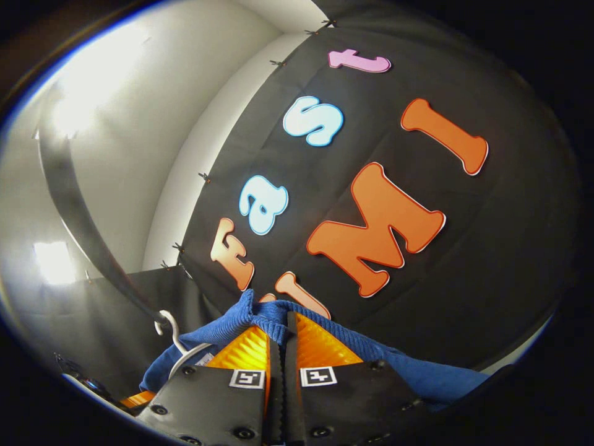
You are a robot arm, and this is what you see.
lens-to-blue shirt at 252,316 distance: 11.8 centimetres
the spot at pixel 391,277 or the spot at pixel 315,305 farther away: the spot at pixel 315,305
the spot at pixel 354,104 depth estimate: 58.0 centimetres
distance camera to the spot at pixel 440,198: 45.8 centimetres
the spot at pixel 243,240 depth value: 86.0 centimetres
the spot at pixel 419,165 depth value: 48.5 centimetres
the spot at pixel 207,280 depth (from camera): 95.5 centimetres
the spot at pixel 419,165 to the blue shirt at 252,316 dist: 60.0 centimetres
